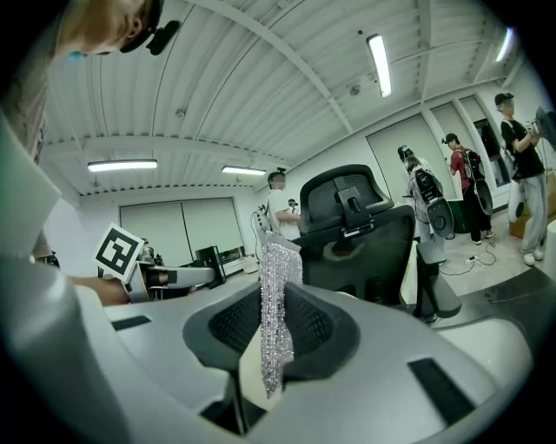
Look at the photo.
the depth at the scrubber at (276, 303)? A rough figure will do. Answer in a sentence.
I'd estimate 0.1 m.
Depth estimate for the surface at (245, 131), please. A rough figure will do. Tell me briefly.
Approximately 2.1 m.
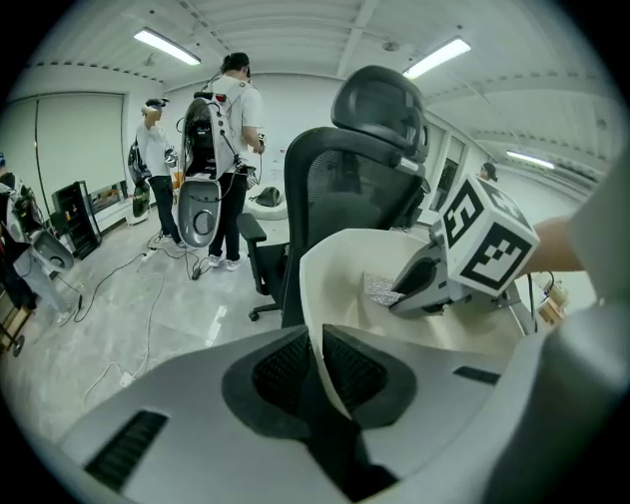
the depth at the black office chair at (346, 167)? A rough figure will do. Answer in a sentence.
I'd estimate 0.3 m.
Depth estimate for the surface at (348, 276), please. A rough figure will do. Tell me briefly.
Approximately 0.2 m.
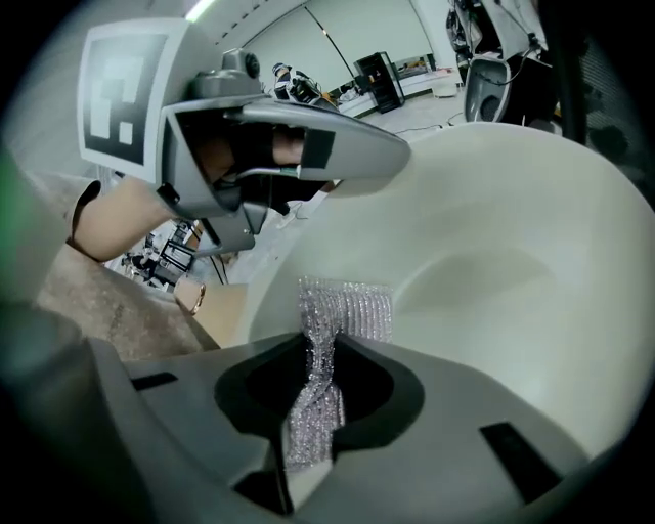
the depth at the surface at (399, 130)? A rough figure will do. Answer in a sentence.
I'd estimate 1.7 m.
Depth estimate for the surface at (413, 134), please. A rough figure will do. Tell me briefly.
Approximately 1.5 m.
